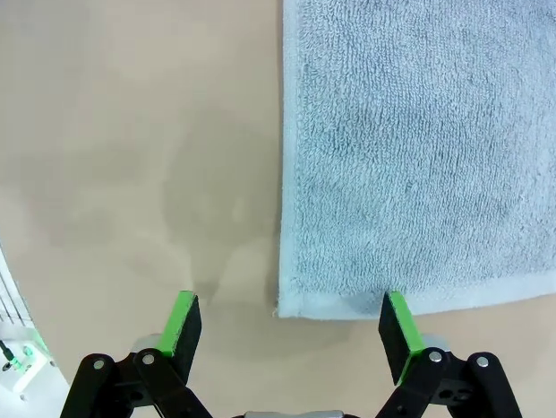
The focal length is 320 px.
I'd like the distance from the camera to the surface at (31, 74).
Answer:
11.5 cm
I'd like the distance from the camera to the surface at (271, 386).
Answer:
17.6 cm
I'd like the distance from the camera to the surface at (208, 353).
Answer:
16.7 cm
